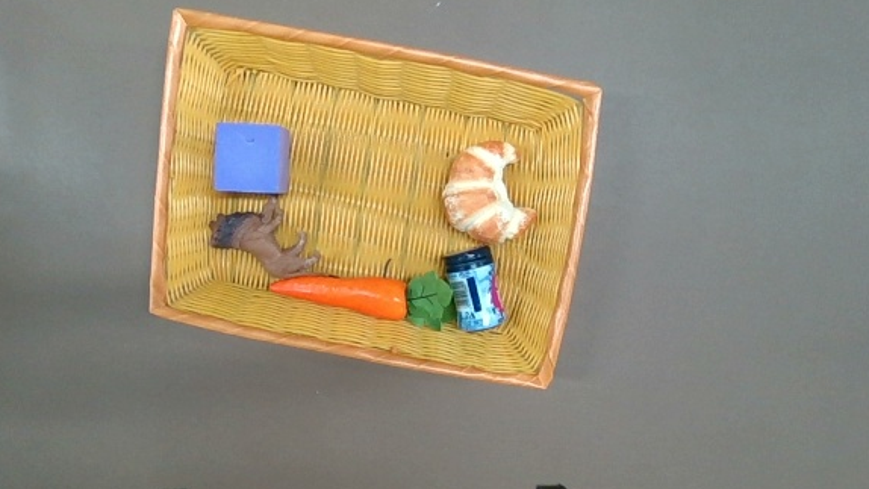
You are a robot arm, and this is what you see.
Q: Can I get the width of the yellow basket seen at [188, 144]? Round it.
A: I'd say 40 centimeters.
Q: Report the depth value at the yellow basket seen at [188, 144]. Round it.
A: Looks like 56 centimeters.
